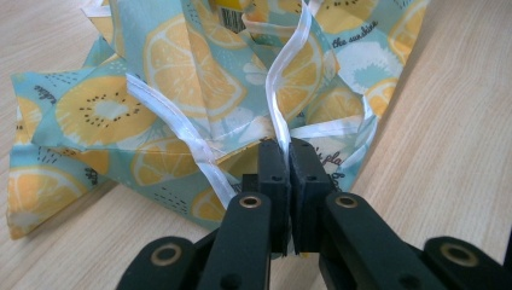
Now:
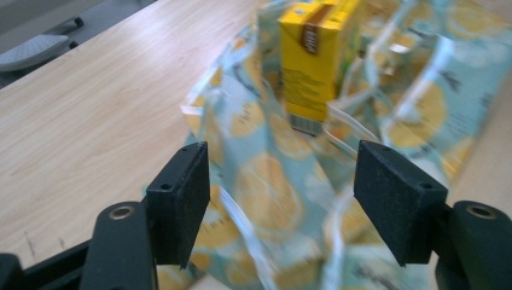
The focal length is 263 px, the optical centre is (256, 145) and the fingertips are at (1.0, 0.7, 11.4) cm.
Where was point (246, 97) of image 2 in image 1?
out of view
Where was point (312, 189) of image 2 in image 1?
[252, 74]
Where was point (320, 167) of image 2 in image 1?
[258, 58]
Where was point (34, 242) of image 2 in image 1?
out of view
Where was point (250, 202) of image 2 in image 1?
[167, 77]
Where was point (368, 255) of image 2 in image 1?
[316, 133]
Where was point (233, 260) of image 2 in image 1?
[138, 153]
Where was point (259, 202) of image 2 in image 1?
[179, 75]
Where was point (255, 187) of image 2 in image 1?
[173, 58]
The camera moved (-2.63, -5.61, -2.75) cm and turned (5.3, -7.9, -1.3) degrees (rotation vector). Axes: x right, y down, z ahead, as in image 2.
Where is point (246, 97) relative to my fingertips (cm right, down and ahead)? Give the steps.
Same point in image 1: out of view, so can't triangulate
Depth by eye ~ 18.5 cm
Right of the camera = (x - centre x) * depth / focal length = (246 - 256) * 18.5 / 263 = -0.7 cm
Down from the camera = (y - centre y) * depth / focal length = (97 - 145) * 18.5 / 263 = -3.4 cm
Offset = (right, down, depth) - fingertips = (-0.7, -3.4, 18.5) - (1.0, 0.7, 11.4) = (-1.7, -4.1, 7.1) cm
If I closed now, would that point be between the fingertips? no
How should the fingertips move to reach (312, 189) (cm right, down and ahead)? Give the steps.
Same point in image 1: (252, 74)
Lens distortion: small
With the camera's turn undone = (252, 74) rotated by (-5.3, 7.9, 1.3) degrees = (289, 99)
Parallax in y = 99 - 189 = -90 px
Pixels from centre = 99 - 145 = -46 px
Depth = (focal length * move down - pixels from centre * move ahead) / parallax = (263 * (-5.61) - (-46) * (-2.75)) / (-90) = (-1475.43 - 126.5) / (-90) = -1601.93 / (-90) = 17.8 cm
Right of the camera = (x - centre x) * depth / focal length = (312 - 256) * 17.8 / 263 = 3.8 cm
Down from the camera = (y - centre y) * depth / focal length = (189 - 145) * 17.8 / 263 = 3.0 cm
Offset = (right, down, depth) - fingertips = (3.8, 3.0, 17.8) - (1.0, 0.7, 11.4) = (2.8, 2.3, 6.4) cm
If I closed now, would that point be between the fingertips? no
